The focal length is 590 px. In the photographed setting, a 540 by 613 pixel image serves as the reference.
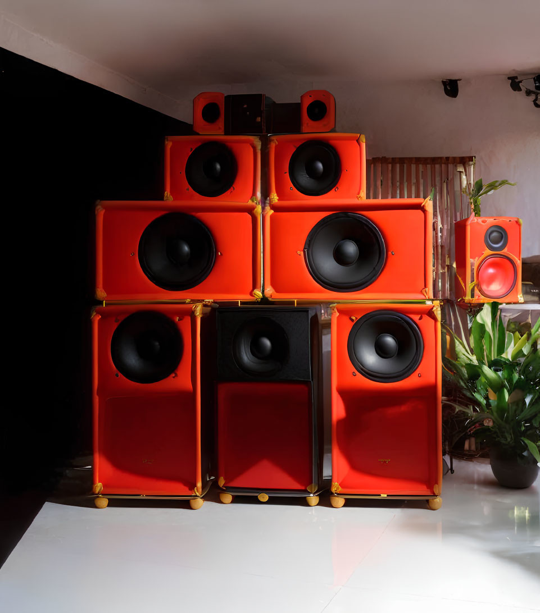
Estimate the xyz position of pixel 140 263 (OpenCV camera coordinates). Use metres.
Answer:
(-0.44, -0.15, 1.98)

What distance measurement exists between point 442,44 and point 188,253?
1.64 metres

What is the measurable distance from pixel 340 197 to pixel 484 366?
0.80 meters

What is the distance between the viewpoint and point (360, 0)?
2.27 m

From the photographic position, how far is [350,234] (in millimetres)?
1964

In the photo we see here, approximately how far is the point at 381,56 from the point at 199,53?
0.88m

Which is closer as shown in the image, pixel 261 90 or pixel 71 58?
pixel 71 58

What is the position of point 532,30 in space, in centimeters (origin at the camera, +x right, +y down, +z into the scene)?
(114, -120, 255)

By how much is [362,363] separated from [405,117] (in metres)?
1.86

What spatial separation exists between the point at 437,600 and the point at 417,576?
12 cm

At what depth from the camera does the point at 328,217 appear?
196 centimetres

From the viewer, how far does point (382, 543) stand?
1656mm

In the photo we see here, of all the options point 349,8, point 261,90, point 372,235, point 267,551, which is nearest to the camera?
point 267,551

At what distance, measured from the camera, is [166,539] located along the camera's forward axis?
1.70m

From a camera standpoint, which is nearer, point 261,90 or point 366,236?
point 366,236

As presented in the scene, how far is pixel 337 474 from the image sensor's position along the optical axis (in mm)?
1949

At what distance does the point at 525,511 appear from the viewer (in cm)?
189

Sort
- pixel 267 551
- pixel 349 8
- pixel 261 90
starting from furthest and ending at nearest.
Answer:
pixel 261 90 > pixel 349 8 > pixel 267 551

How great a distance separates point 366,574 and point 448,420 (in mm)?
1201

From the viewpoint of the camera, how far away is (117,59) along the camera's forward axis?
2.75 metres

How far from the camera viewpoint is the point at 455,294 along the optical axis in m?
3.05

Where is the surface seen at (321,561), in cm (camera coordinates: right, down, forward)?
(13, 67, 154)

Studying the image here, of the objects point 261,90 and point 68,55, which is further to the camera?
point 261,90
